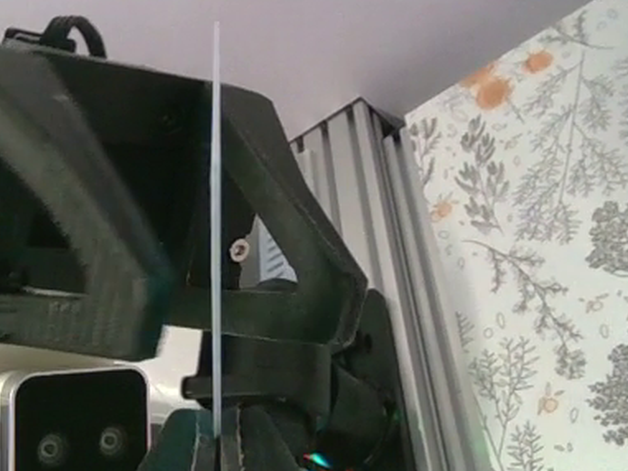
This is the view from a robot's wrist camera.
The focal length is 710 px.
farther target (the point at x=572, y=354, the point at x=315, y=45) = The point at x=315, y=45
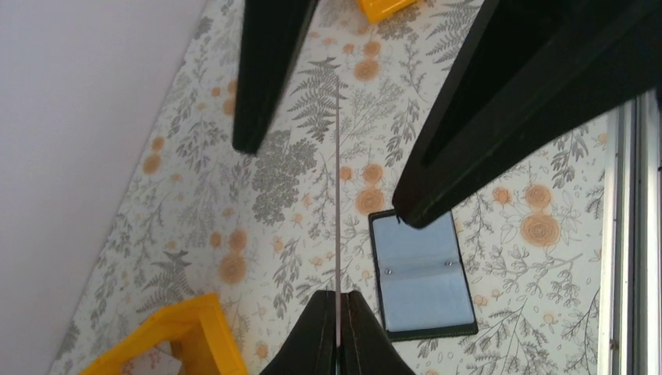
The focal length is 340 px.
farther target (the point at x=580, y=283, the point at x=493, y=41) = The point at x=580, y=283
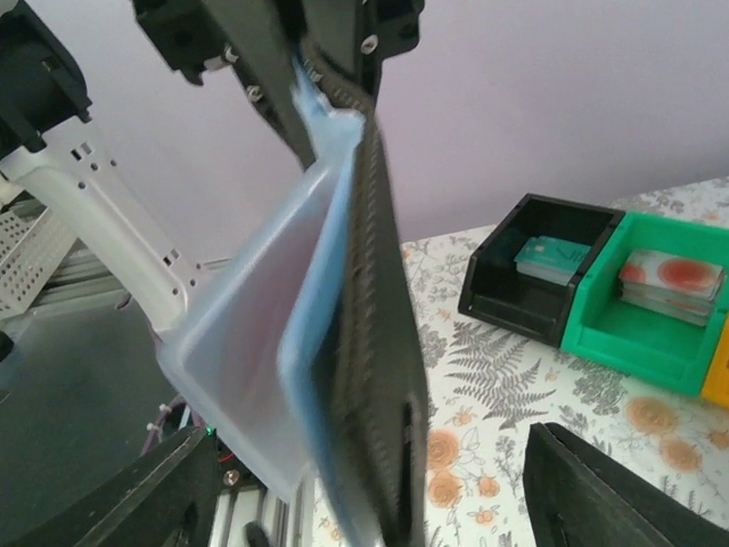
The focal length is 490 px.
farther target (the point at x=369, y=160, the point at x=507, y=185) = The point at x=507, y=185
